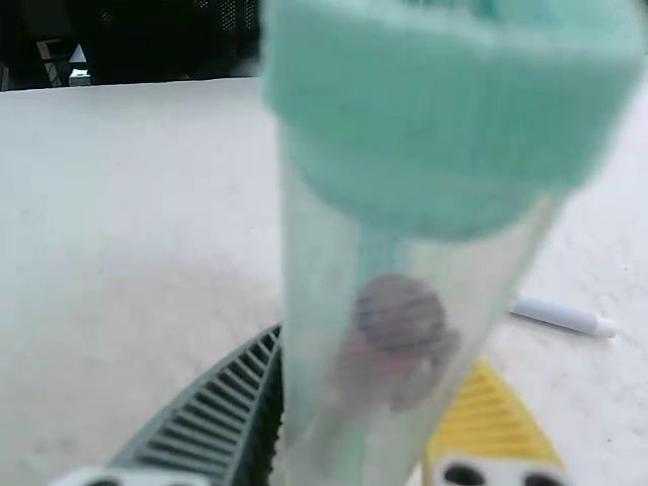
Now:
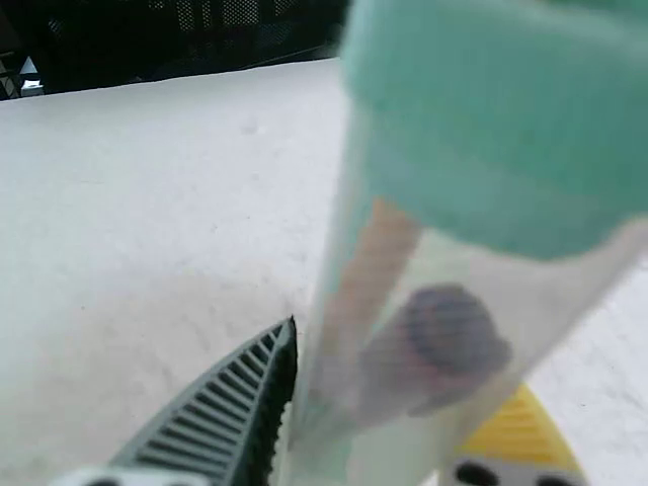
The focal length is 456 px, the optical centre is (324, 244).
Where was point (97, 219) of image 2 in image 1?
[131, 210]
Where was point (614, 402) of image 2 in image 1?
[636, 438]
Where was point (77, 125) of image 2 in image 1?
[117, 116]
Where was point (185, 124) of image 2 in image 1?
[222, 123]
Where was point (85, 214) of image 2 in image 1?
[119, 204]
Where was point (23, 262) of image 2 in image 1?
[57, 247]
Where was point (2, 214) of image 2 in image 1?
[39, 198]
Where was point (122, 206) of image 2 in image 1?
[155, 199]
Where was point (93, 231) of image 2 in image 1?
[126, 222]
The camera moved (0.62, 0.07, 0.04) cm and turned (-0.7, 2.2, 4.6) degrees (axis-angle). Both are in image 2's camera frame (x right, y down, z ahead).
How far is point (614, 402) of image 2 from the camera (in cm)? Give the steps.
Same point in image 1: (636, 438)
Lens distortion: small
Corrected for the turn = (636, 438) rotated by (0.7, -2.2, -4.6) degrees = (623, 403)
Shift in x = 623 − 614 = 9 px, too small to triangulate
Depth ≈ 23.6 cm
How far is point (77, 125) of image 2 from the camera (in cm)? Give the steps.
Same point in image 1: (117, 116)
Lens distortion: small
Corrected for the turn = (117, 116) rotated by (0.7, -2.2, -4.6) degrees = (85, 126)
Shift in x = 85 − 77 = 8 px, too small to triangulate
Depth ≈ 37.7 cm
